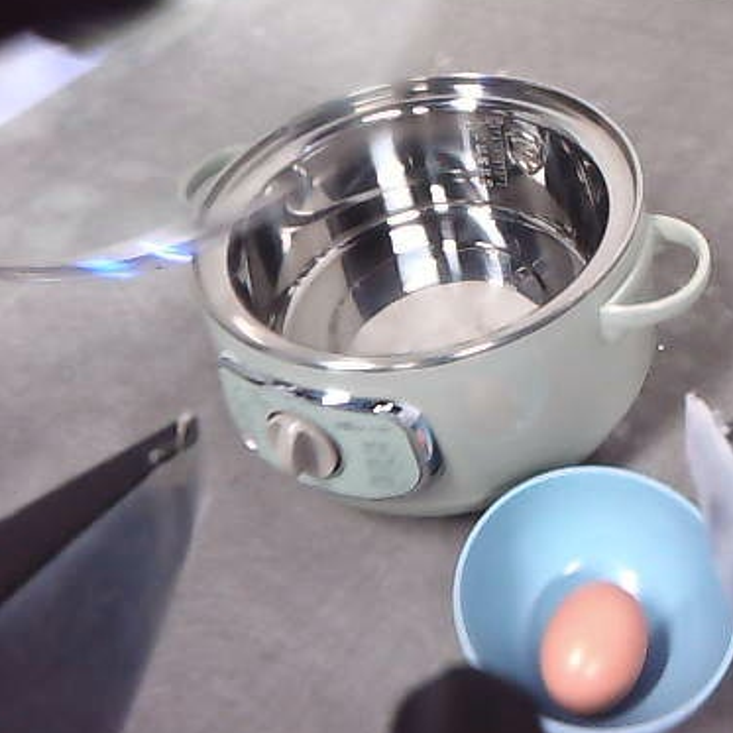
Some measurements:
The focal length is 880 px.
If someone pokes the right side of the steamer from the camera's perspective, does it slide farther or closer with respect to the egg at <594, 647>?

Farther

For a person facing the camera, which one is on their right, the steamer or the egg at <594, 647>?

The steamer

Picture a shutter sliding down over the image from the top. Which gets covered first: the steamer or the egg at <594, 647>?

The steamer

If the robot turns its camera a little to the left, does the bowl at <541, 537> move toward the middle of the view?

No

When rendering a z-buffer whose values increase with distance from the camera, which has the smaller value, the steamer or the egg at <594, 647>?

The egg

